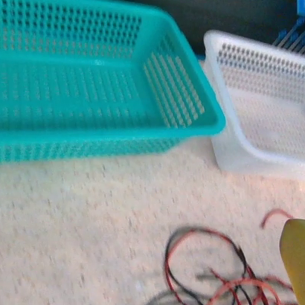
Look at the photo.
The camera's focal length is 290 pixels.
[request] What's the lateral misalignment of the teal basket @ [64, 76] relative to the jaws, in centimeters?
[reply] Left: 11.8 cm
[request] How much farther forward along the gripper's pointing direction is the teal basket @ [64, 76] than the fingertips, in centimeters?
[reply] Around 39.0 cm
